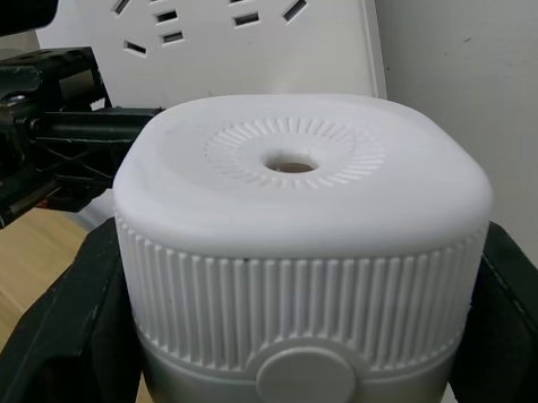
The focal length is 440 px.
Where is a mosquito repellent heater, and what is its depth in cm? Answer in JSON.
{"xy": [302, 229], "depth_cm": 5.7}
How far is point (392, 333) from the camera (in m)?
0.060
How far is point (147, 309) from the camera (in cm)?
6.4
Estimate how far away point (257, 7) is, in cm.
11.7
